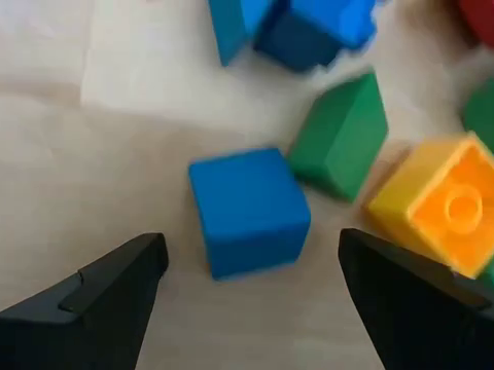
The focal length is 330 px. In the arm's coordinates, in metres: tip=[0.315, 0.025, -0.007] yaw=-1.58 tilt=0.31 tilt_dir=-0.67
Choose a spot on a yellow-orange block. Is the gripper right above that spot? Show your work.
Yellow-orange block: pixel (446, 207)
Going straight down, the gripper lands at: (245, 246)
Gap right in the image ≈ 0.058 m
Gap up in the image ≈ 0.015 m
Image right, in the arm's axes = (cos(yaw), sin(yaw)) = (cos(-1.58), sin(-1.58)) = (-0.009, -1.000)
Image up, in the arm's axes = (-sin(yaw), cos(yaw)) = (1.000, -0.009)
Move = gap right * image right + gap up * image up = 0.058 * (-0.009, -1.000) + 0.015 * (1.000, -0.009) = (0.014, -0.058) m
New position = tip + move = (0.315, 0.025) + (0.014, -0.058) = (0.329, -0.033) m
Length of the move = sqrt(0.014^2 + (-0.058)^2) = 0.060 m
Lined up (within 0.02 m)? 0.060 >= 0.02, so no
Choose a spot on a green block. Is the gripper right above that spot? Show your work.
Green block: pixel (340, 134)
Going straight down, the gripper lands at: (245, 246)
Gap right in the image ≈ 0.023 m
Gap up in the image ≈ 0.036 m
Image right, in the arm's axes = (cos(yaw), sin(yaw)) = (cos(-1.58), sin(-1.58)) = (-0.009, -1.000)
Image up, in the arm's axes = (-sin(yaw), cos(yaw)) = (1.000, -0.009)
Move = gap right * image right + gap up * image up = 0.023 * (-0.009, -1.000) + 0.036 * (1.000, -0.009) = (0.036, -0.023) m
New position = tip + move = (0.315, 0.025) + (0.036, -0.023) = (0.351, 0.002) m
Length of the move = sqrt(0.036^2 + (-0.023)^2) = 0.043 m
Lined up (within 0.02 m)? 0.043 >= 0.02, so no
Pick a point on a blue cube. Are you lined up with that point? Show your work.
Blue cube: pixel (249, 211)
Going straight down, the gripper lands at: (245, 246)
Gap right in the image ≈ -0.001 m
Gap up in the image ≈ 0.014 m
Image right, in the arm's axes = (cos(yaw), sin(yaw)) = (cos(-1.58), sin(-1.58)) = (-0.009, -1.000)
Image up, in the arm's axes = (-sin(yaw), cos(yaw)) = (1.000, -0.009)
Move = gap right * image right + gap up * image up = -0.001 * (-0.009, -1.000) + 0.014 * (1.000, -0.009) = (0.014, 0.001) m
New position = tip + move = (0.315, 0.025) + (0.014, 0.001) = (0.329, 0.026) m
Length of the move = sqrt(0.014^2 + 0.001^2) = 0.014 m
Lined up (within 0.02 m)? 0.014 < 0.02, so yes
